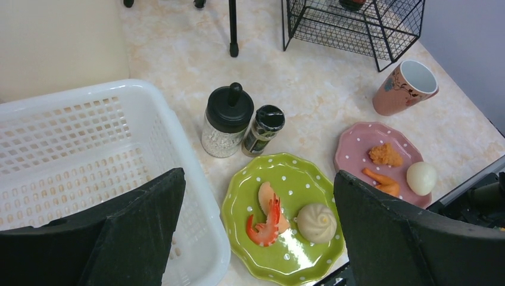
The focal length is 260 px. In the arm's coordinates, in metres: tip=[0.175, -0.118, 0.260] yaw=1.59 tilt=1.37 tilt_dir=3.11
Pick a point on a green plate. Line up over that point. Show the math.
Green plate: at (293, 262)
Where the gripper would land: (224, 224)
Error right in the image ≈ 0.112 m
Error up in the image ≈ -0.030 m
Image right, in the arm's axes = (cos(yaw), sin(yaw)) = (cos(1.59), sin(1.59)) = (-0.019, 1.000)
Image up, in the arm's axes = (-sin(yaw), cos(yaw)) = (-1.000, -0.019)
Move = error right × image right + error up × image up = 0.112 × (-0.019, 1.000) + (-0.030) × (-1.000, -0.019) = (0.028, 0.113) m
New position = tip + move = (0.175, -0.118) + (0.028, 0.113) = (0.203, -0.005) m
Distance to move = √(0.028² + 0.113²) = 0.116 m
Lined up before the move (within 0.02 m)? 0.116 ≥ 0.02, so no
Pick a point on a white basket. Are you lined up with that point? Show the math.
White basket: at (93, 138)
Where the gripper would land: (224, 224)
Error right in the image ≈ -0.179 m
Error up in the image ≈ 0.116 m
Image right, in the arm's axes = (cos(yaw), sin(yaw)) = (cos(1.59), sin(1.59)) = (-0.019, 1.000)
Image up, in the arm's axes = (-sin(yaw), cos(yaw)) = (-1.000, -0.019)
Move = error right × image right + error up × image up = -0.179 × (-0.019, 1.000) + 0.116 × (-1.000, -0.019) = (-0.113, -0.181) m
New position = tip + move = (0.175, -0.118) + (-0.113, -0.181) = (0.062, -0.299) m
Distance to move = √((-0.113)² + (-0.181)²) = 0.213 m
Lined up (within 0.02 m)? 0.213 ≥ 0.02, so no
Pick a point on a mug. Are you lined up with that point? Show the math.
Mug: at (409, 86)
Where the gripper would land: (224, 224)
Error right in the image ≈ 0.318 m
Error up in the image ≈ 0.256 m
Image right, in the arm's axes = (cos(yaw), sin(yaw)) = (cos(1.59), sin(1.59)) = (-0.019, 1.000)
Image up, in the arm's axes = (-sin(yaw), cos(yaw)) = (-1.000, -0.019)
Move = error right × image right + error up × image up = 0.318 × (-0.019, 1.000) + 0.256 × (-1.000, -0.019) = (-0.262, 0.313) m
New position = tip + move = (0.175, -0.118) + (-0.262, 0.313) = (-0.087, 0.195) m
Distance to move = √((-0.262)² + 0.313²) = 0.408 m
Lined up (within 0.02 m)? 0.408 ≥ 0.02, so no
